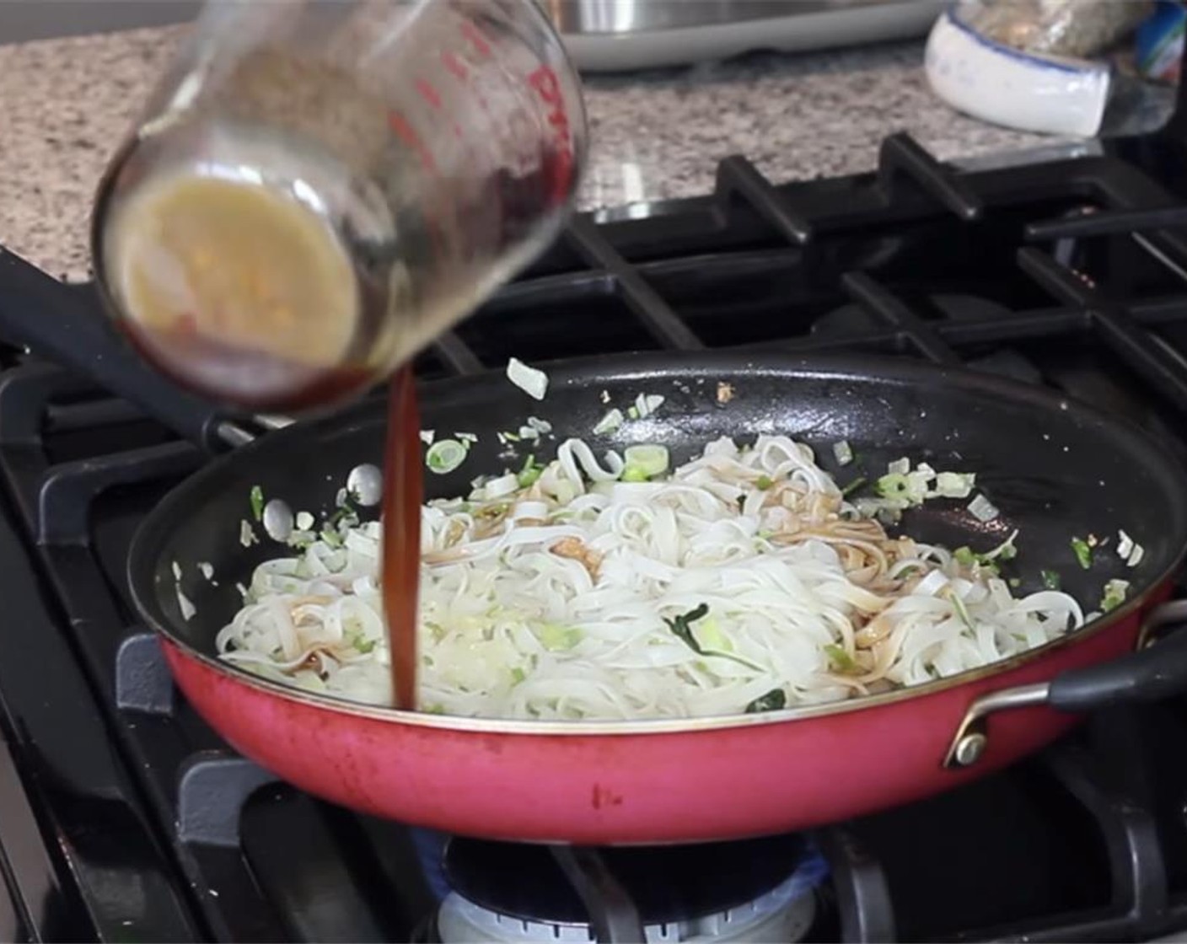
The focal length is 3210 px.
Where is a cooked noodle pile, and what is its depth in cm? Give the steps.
Pixel: (645, 596)
Endpoints: (223, 632), (1066, 596)
Size in the image = √((1066 − 223)² + (632 − 596)²) = 844 px
True size ≈ 24.6 cm
Depth = focal length × true size / size in the image = 3210 × 24.6 / 844 = 93.6 cm
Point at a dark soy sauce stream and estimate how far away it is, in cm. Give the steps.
Pixel: (403, 533)
Endpoints: (403, 367), (403, 709)
Size in the image = 709 − 367 = 342 px
True size ≈ 9.0 cm
Depth = focal length × true size / size in the image = 3210 × 9.0 / 342 = 84.5 cm
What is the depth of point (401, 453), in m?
0.848
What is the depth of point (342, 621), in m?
0.934
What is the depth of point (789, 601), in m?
0.921
